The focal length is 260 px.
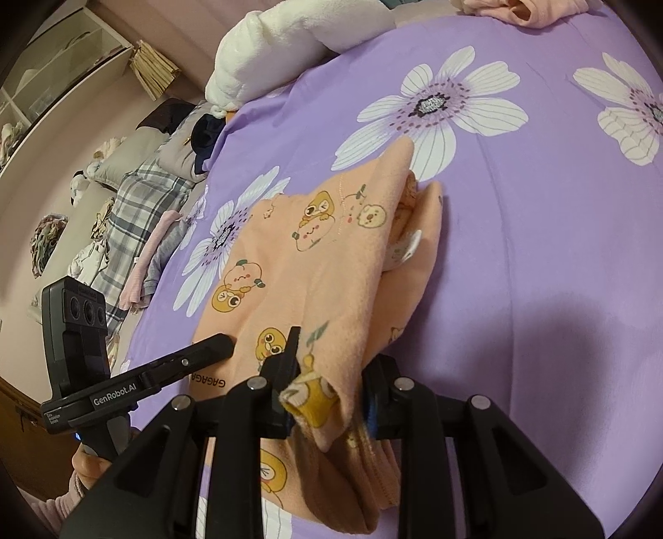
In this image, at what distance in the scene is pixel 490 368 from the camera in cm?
9.2

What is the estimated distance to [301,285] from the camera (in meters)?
0.15

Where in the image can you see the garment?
(323, 248)

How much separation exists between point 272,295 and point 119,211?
958 millimetres

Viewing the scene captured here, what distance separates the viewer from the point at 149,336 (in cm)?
38.1

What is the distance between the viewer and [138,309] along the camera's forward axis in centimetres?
51.7

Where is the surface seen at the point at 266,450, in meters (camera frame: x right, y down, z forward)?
(-0.031, 0.084, 0.095)

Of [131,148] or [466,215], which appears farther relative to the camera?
[131,148]

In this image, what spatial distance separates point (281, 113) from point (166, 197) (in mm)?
614

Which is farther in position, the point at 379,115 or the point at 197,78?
the point at 197,78

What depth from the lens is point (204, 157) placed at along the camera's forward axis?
644mm

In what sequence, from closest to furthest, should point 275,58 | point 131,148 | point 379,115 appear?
point 379,115
point 275,58
point 131,148

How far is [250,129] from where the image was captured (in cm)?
49.4

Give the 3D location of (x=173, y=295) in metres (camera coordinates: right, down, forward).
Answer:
(-0.282, 0.044, 0.388)

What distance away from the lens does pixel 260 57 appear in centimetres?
34.0

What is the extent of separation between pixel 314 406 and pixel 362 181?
0.14 meters

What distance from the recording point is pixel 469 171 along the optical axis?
0.15m

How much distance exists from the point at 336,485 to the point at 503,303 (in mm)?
112
